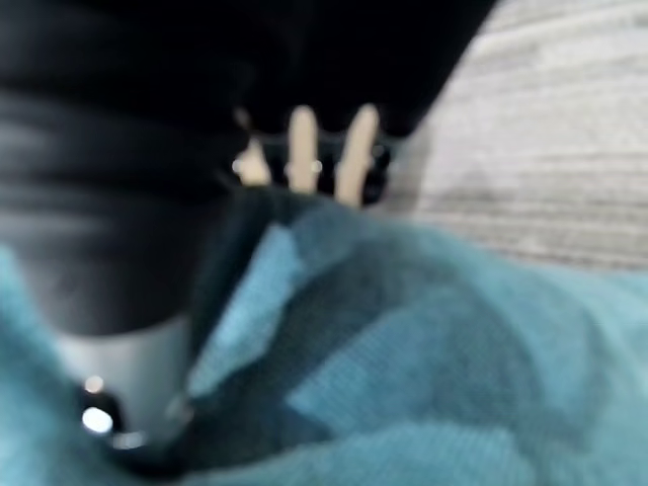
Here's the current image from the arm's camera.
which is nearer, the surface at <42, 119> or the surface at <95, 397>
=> The surface at <42, 119>.
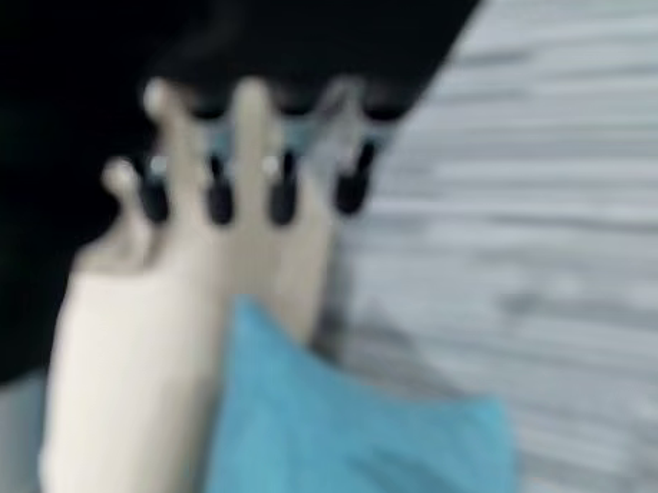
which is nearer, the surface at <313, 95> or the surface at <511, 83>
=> The surface at <313, 95>.
